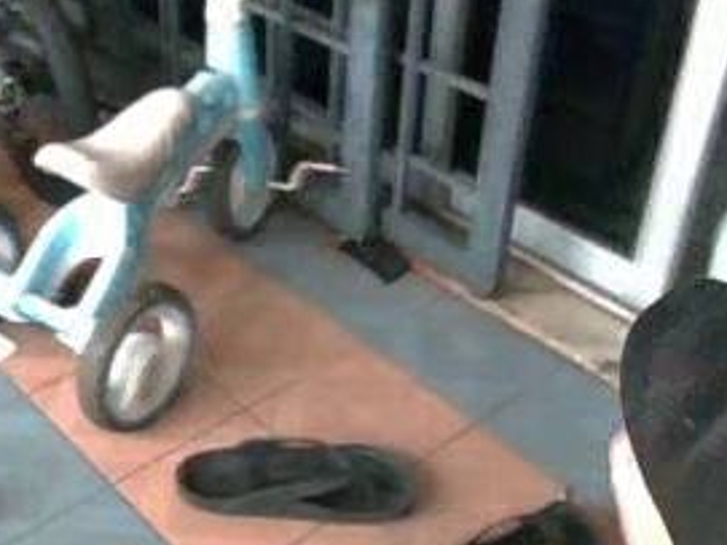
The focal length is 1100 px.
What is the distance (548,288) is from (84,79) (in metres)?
0.609

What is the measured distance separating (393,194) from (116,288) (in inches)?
14.59

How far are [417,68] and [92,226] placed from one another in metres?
0.407

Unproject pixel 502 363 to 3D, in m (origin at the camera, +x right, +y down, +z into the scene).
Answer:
(0.152, 0.102, 1.229)

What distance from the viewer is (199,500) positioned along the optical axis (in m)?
1.050

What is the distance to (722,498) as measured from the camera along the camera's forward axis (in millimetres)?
89

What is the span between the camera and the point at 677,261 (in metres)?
1.244

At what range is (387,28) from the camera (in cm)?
121.3

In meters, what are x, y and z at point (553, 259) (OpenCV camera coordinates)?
(0.224, -0.016, 1.328)

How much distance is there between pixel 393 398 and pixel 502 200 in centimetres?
25.1

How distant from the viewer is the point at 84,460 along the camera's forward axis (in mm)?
1089

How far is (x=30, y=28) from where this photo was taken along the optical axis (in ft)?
4.160

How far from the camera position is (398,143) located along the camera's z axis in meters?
1.299

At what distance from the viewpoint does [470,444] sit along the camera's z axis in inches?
44.74

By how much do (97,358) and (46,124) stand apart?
422mm

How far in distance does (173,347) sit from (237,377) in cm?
9.2

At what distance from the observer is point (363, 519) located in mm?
1047

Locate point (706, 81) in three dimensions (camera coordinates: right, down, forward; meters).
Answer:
(0.345, -0.193, 1.145)
